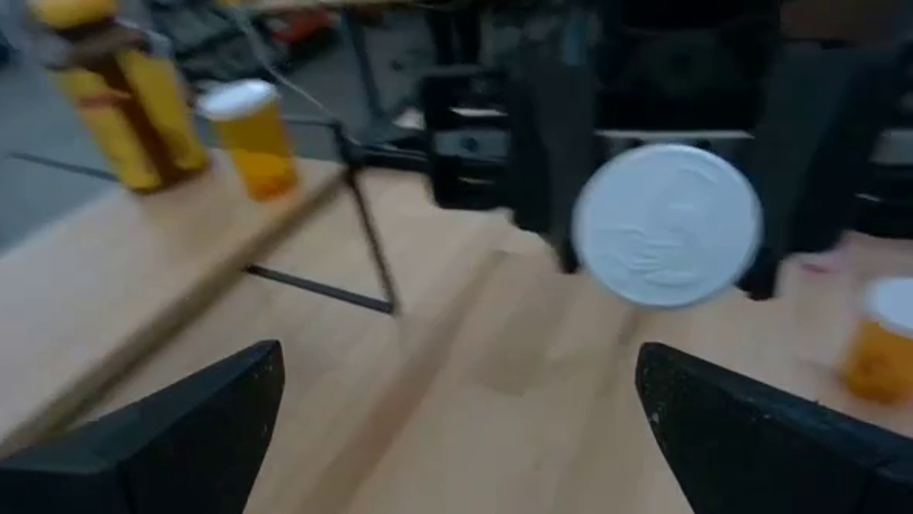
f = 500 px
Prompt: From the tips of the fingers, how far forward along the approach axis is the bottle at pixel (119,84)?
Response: About 10.8 inches along the axis.

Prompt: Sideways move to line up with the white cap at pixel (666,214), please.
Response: Best guess: 1.9 inches to the right.

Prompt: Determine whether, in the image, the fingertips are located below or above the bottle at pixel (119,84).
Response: The fingertips appear below the bottle at pixel (119,84) in the image.

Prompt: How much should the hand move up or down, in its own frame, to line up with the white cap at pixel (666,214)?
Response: The TCP, moving up or down in the tool frame to center on the white cap at pixel (666,214), needs to go 1.2 inches up.

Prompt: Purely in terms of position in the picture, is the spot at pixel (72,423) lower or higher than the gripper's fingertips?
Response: In the picture, the spot at pixel (72,423) appears lower than the gripper's fingertips.

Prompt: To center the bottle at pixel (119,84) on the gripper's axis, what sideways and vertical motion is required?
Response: Move 8.8 inches to the left and 2.7 inches up.

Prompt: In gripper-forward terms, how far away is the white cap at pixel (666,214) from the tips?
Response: That'd be 0.9 inches.

